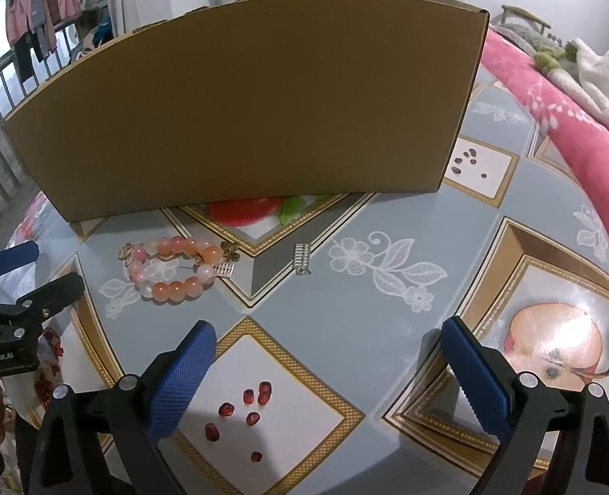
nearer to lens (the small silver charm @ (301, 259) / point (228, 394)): point (228, 394)
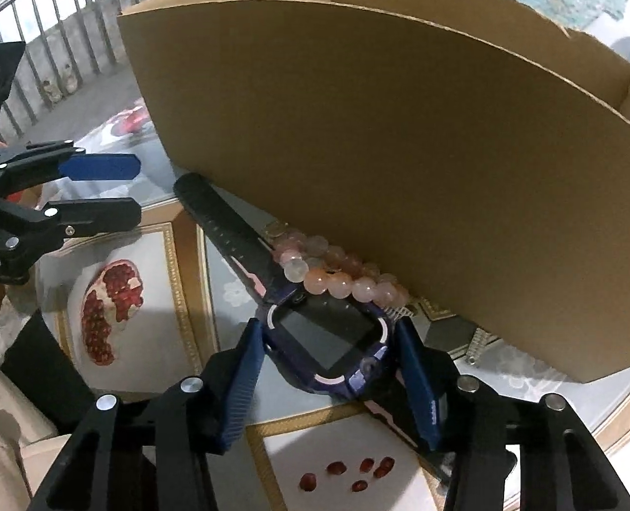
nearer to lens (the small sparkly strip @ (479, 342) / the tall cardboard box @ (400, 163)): tall cardboard box
